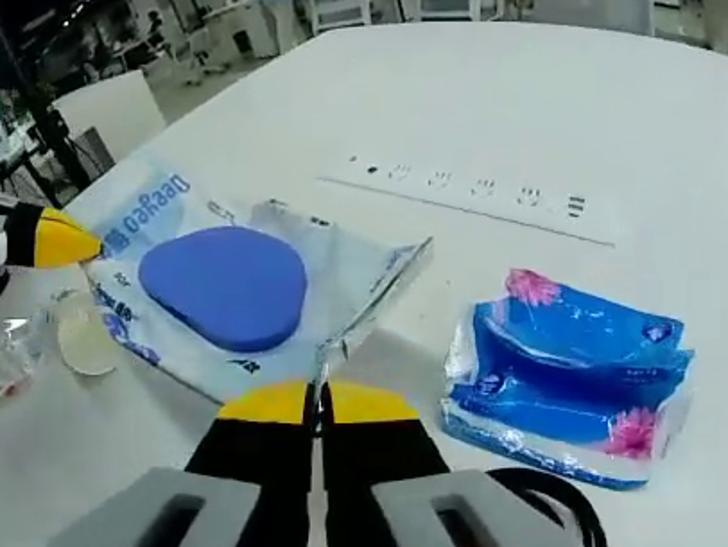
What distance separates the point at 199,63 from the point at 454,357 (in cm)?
479.4

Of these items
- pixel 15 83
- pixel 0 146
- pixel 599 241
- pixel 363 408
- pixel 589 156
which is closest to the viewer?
pixel 363 408

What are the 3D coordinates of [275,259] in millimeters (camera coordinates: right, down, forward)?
(-46, -7, 196)

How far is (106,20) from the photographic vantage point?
337.7 centimetres

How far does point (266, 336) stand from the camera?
0.160 m

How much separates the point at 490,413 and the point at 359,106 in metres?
0.422

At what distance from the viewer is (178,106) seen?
10.629 ft

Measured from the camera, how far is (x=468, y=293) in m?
0.247

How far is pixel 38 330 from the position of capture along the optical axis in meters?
0.258

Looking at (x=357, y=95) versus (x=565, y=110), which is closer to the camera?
(x=565, y=110)

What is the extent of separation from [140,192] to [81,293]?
9.9 cm

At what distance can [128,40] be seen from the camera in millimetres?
3679

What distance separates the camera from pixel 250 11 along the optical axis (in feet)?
10.891

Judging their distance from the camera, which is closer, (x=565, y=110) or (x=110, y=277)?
(x=110, y=277)

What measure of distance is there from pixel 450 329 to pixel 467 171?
166mm

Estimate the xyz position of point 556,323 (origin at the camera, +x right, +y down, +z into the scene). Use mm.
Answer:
(109, 32, 195)

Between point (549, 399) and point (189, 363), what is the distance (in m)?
0.181

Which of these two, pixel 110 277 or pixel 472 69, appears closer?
pixel 110 277

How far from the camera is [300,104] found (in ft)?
1.738

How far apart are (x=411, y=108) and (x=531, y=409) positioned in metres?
0.382

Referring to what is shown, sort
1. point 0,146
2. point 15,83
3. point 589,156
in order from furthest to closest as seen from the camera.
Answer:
point 15,83 > point 0,146 > point 589,156

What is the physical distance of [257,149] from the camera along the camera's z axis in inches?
18.01

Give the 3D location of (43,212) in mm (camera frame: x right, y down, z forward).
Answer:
(-198, -30, 172)
